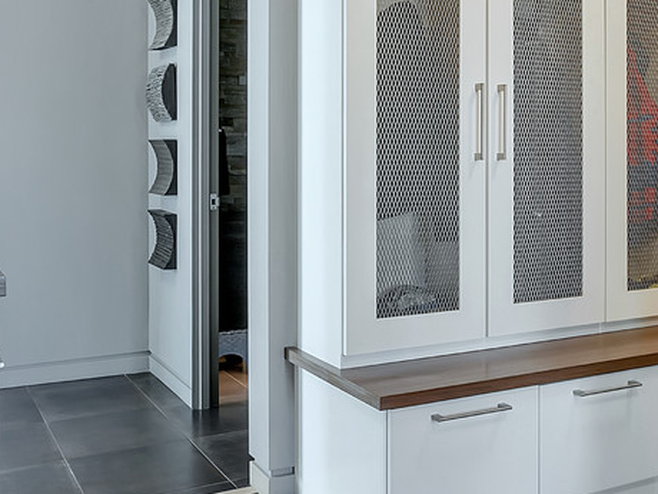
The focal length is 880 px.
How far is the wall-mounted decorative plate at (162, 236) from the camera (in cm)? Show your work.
Edge pixels: (162, 210), (162, 270)
Real size ≈ 26.6 cm
Size in pixels = 270 - 210 = 60 px
Depth = focal length · real size / size in pixels = 880 · 26.6 / 60 = 390.1 cm
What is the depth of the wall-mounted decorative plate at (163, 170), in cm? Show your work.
Edge pixels: (163, 138), (163, 195)
Real size ≈ 25.4 cm
Size in pixels = 195 - 138 = 57 px
Depth = focal length · real size / size in pixels = 880 · 25.4 / 57 = 392.1 cm
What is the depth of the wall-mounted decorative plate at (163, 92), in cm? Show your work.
Edge pixels: (161, 66), (162, 122)
Real size ≈ 25.0 cm
Size in pixels = √((162 - 161)² + (122 - 66)²) = 56 px
Depth = focal length · real size / size in pixels = 880 · 25.0 / 56 = 392.9 cm
